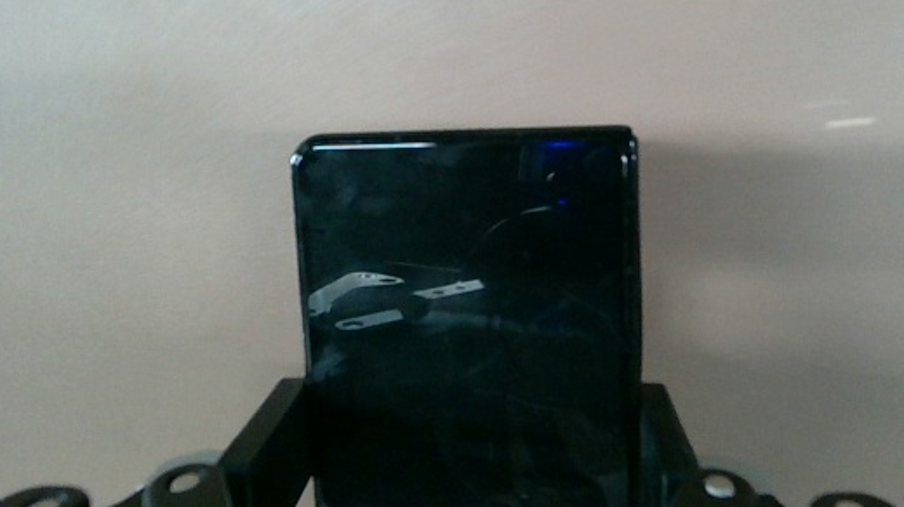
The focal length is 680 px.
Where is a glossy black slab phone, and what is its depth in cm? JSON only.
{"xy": [470, 257], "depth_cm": 14.2}
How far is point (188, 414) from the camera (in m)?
0.192
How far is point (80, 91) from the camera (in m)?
0.182
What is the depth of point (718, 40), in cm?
17.4
